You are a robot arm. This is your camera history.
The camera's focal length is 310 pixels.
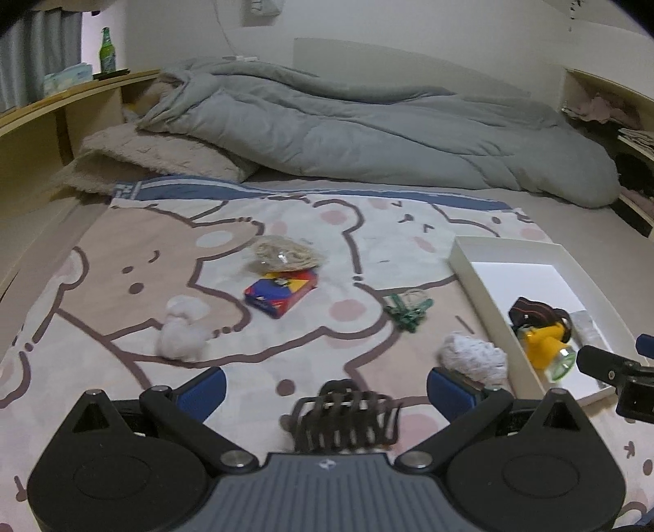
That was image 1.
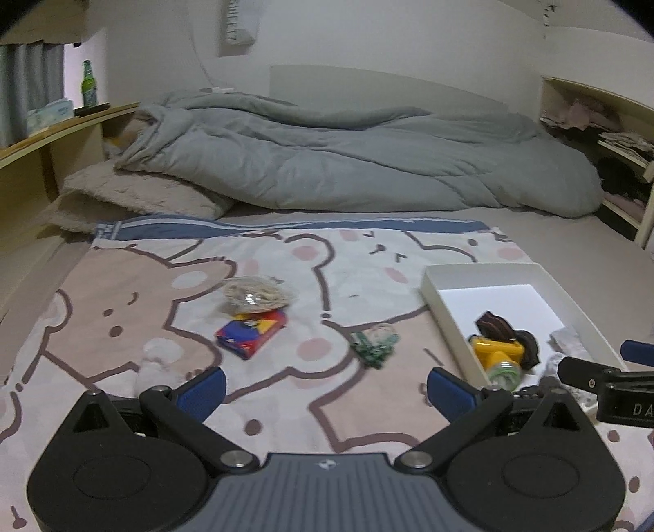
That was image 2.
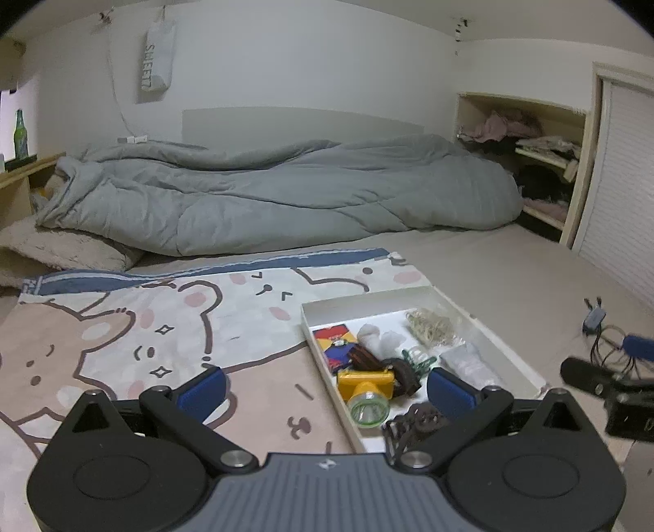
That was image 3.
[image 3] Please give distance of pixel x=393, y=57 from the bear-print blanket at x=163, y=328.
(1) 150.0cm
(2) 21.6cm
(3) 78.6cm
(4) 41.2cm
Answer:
(1) 150.0cm
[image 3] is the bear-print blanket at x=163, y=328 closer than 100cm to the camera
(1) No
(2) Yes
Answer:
(2) Yes
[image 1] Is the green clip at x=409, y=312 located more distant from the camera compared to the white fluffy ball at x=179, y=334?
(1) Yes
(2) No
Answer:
(1) Yes
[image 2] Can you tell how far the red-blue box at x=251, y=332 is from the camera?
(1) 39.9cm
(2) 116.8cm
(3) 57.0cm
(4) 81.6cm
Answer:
(1) 39.9cm
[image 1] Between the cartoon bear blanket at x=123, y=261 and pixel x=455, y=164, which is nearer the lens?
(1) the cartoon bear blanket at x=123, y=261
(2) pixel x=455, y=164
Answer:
(1) the cartoon bear blanket at x=123, y=261
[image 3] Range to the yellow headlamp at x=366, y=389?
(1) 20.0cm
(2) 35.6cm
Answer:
(2) 35.6cm
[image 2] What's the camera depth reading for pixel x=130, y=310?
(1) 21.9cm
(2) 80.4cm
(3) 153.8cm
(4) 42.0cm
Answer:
(4) 42.0cm
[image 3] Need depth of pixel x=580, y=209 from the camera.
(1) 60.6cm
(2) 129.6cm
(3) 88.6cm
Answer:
(3) 88.6cm
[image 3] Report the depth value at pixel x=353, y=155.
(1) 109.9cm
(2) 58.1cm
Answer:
(1) 109.9cm
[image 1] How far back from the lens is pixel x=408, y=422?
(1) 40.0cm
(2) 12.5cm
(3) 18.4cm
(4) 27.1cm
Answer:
(4) 27.1cm
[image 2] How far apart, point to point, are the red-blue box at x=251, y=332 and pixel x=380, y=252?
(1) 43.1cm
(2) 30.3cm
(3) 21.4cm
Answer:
(2) 30.3cm
